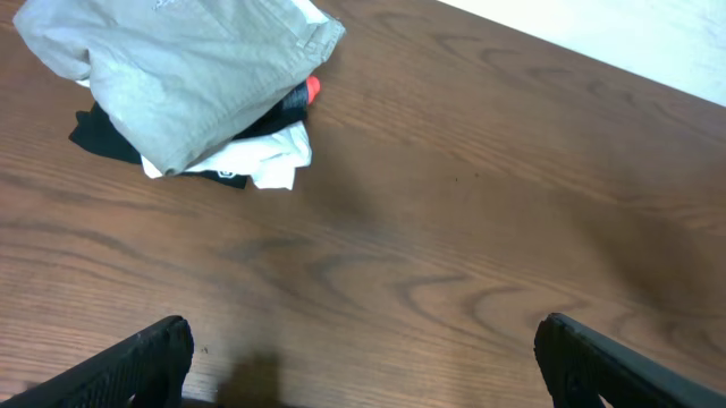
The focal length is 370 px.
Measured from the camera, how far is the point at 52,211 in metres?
0.40

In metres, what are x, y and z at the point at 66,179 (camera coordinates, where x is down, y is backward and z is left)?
(-0.028, -0.417, 0.343)

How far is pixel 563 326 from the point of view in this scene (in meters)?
0.08

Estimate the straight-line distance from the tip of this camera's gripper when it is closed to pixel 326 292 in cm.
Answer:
36.2

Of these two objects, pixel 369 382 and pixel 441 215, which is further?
pixel 441 215

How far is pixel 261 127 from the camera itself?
0.43 meters

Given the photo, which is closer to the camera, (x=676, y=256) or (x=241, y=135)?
(x=241, y=135)

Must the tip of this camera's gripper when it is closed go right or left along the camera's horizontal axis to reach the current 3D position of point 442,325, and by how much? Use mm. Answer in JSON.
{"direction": "right", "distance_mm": 99}

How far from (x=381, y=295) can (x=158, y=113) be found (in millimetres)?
314

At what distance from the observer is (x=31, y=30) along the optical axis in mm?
322

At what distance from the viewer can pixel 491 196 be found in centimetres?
56.4

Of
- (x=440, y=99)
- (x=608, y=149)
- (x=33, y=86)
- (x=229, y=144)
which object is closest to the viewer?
(x=229, y=144)

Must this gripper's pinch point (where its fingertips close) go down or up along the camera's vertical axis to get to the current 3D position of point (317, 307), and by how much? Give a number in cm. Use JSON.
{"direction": "down", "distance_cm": 8.9}

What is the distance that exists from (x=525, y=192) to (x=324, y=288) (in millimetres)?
356

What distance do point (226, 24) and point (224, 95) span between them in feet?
0.29

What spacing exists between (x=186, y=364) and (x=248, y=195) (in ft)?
1.27

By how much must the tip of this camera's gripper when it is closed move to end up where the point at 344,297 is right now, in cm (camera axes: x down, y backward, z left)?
(8.0, -35.5, 2.5)

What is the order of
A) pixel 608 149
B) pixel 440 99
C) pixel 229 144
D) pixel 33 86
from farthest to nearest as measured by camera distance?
pixel 608 149, pixel 440 99, pixel 33 86, pixel 229 144

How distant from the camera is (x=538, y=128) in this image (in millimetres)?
646

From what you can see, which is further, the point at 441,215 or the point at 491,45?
the point at 491,45

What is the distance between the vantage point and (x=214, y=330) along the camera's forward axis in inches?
15.75

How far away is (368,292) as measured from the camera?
1.508 ft

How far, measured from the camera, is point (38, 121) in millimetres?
432

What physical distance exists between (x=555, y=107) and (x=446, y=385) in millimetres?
531

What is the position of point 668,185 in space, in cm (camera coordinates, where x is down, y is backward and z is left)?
(-3.6, -68.1, -56.6)

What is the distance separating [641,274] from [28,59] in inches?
36.25

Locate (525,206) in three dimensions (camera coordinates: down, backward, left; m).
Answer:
(0.004, -0.575, -0.250)
